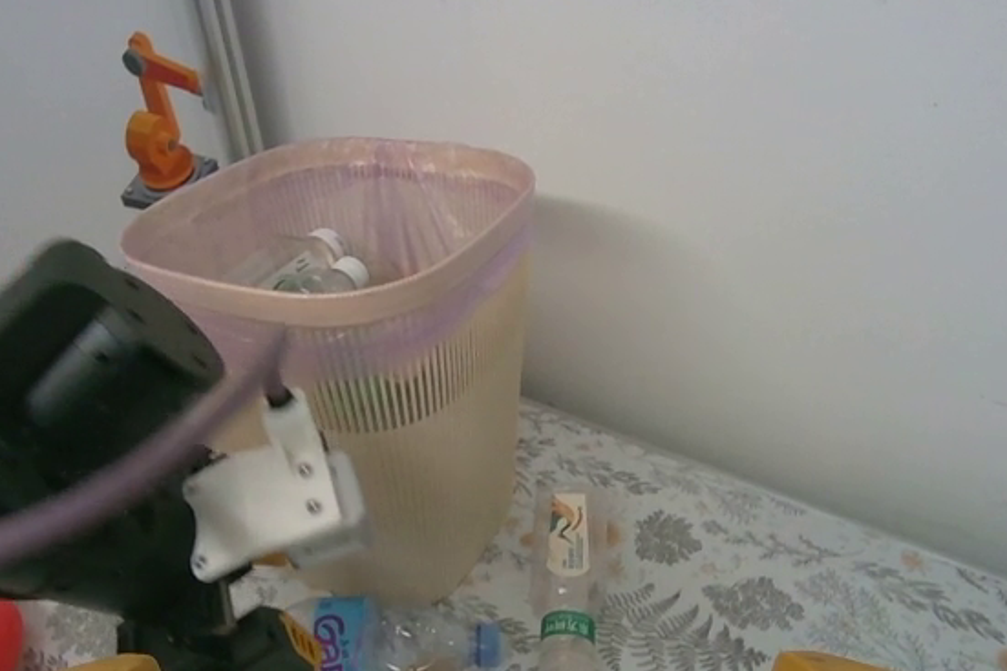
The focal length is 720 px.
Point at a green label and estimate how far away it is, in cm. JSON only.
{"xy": [563, 622], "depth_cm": 51.9}
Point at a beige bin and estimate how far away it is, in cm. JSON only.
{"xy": [406, 364], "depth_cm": 42.8}
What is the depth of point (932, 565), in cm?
58.5
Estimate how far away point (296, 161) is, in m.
0.593
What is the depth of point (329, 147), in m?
0.593
